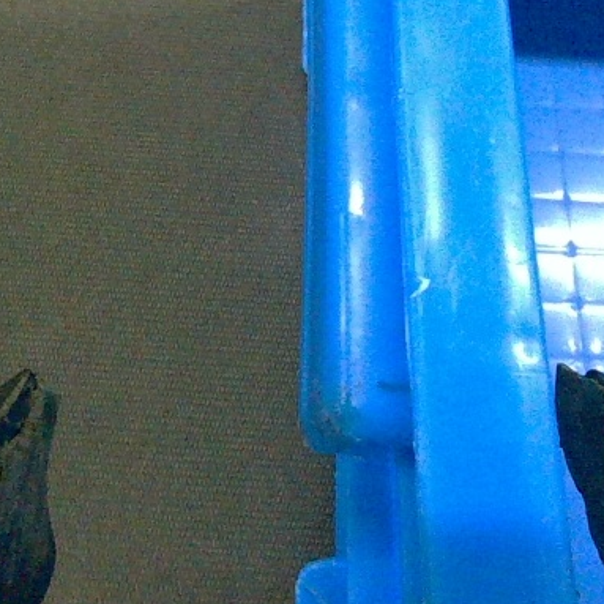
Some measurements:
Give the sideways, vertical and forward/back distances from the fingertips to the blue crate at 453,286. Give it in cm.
1.3cm right / 3.2cm up / 1.6cm back
